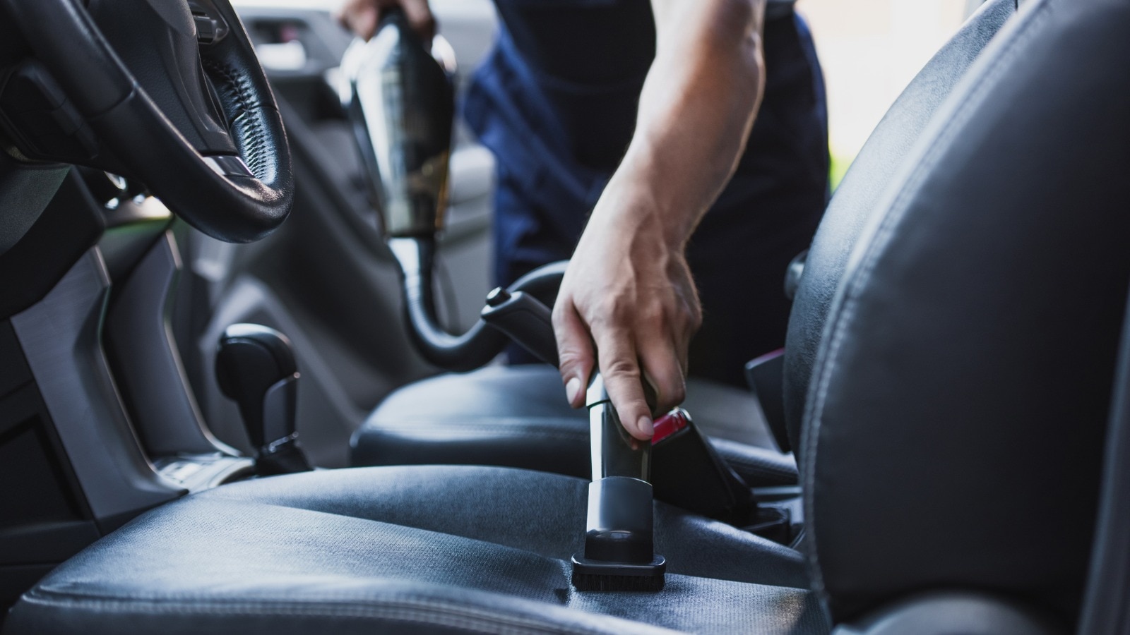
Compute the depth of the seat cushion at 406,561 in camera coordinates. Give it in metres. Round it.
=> 0.92 m
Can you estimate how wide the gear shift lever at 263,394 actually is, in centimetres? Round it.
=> 5 cm
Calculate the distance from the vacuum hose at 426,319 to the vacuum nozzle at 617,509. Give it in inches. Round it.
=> 20 in
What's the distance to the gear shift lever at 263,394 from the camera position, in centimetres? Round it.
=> 118 cm
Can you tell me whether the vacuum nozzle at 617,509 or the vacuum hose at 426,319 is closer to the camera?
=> The vacuum nozzle
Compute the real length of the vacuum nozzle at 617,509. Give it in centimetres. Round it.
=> 14 cm
